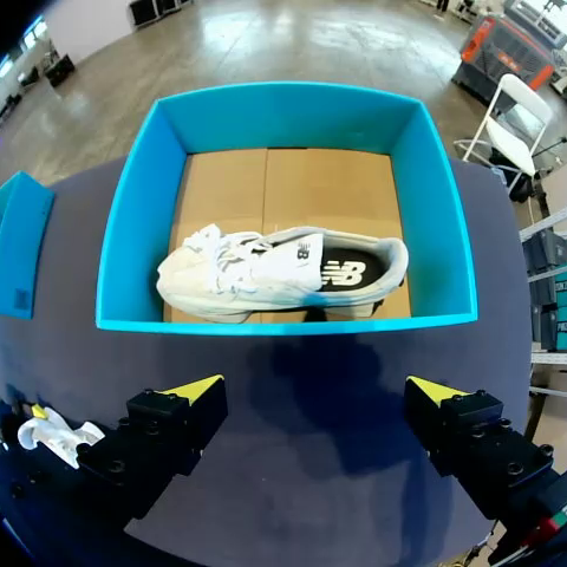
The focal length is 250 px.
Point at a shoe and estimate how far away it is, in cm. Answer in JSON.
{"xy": [220, 278], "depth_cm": 23.5}
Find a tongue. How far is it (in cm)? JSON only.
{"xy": [291, 262], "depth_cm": 21.7}
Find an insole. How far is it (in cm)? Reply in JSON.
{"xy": [349, 271], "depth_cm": 28.8}
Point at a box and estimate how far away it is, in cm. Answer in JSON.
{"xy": [259, 115], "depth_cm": 28.1}
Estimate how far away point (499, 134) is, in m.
0.964
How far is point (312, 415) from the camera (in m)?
0.310
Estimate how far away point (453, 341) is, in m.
0.347
